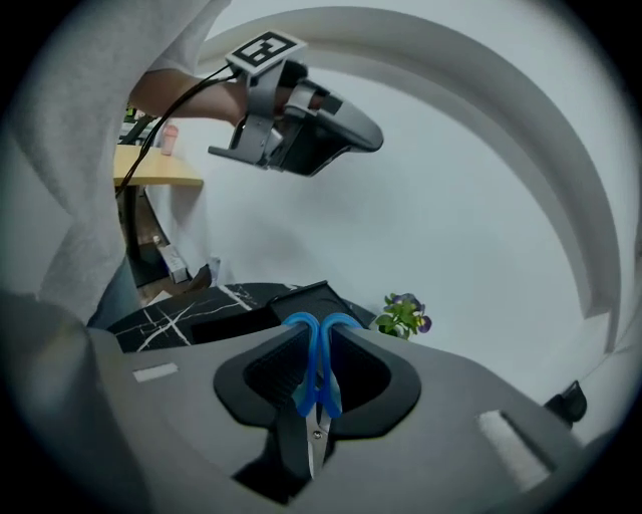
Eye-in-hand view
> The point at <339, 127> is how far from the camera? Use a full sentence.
The point at <339, 127> lies at roughly 13.0 cm from the camera.
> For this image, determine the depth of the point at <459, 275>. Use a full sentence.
From the viewpoint of this photo, the point at <459, 275> is 34.0 cm away.
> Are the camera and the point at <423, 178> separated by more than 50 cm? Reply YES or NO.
NO
